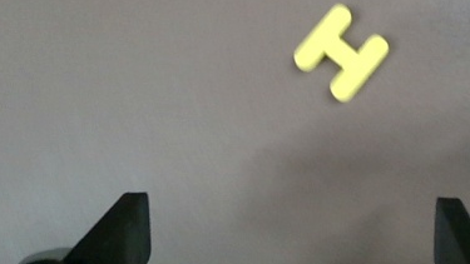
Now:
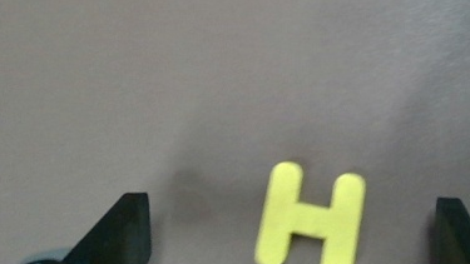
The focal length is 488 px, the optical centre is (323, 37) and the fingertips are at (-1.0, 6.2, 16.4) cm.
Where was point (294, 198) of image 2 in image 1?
[337, 33]
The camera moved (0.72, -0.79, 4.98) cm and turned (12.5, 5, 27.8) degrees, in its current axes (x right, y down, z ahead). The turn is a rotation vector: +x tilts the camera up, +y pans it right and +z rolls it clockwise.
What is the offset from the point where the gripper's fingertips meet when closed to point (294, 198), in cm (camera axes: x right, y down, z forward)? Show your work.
In image 1: (337, 33)
Lens distortion: small
Without the rotation = (337, 33) rotated by (-12.5, -5, -27.8) degrees = (318, 141)
Disparity in y = 141 - 198 = -57 px
Pixels from centre = 141 - 37 = 104 px
Depth = (focal length * move down - pixels from centre * move ahead) / disparity = (488 * (-0.79) - 104 * 4.98) / (-57) = (-385.52 - 517.92) / (-57) = -903.44 / (-57) = 15.8 cm
Right of the camera = (x - centre x) * depth / focal length = (294 - 323) * 15.8 / 488 = -0.9 cm
Down from the camera = (y - centre y) * depth / focal length = (198 - 37) * 15.8 / 488 = 5.2 cm
Offset = (right, down, depth) - fingertips = (-0.9, 5.2, 15.8) - (-1.0, 6.2, 16.4) = (0.1, -1.0, -0.6) cm
Between the fingers? yes
